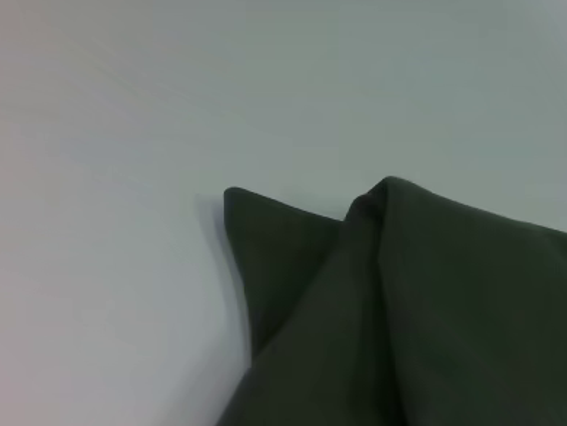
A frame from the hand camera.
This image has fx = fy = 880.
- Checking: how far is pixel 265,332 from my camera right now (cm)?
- 28.4 cm
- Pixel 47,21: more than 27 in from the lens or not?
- Nope
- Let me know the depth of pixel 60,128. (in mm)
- 340 mm
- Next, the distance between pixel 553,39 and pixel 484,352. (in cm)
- 39.0 cm
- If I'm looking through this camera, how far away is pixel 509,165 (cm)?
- 44.5 cm
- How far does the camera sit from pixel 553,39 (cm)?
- 62.9 cm
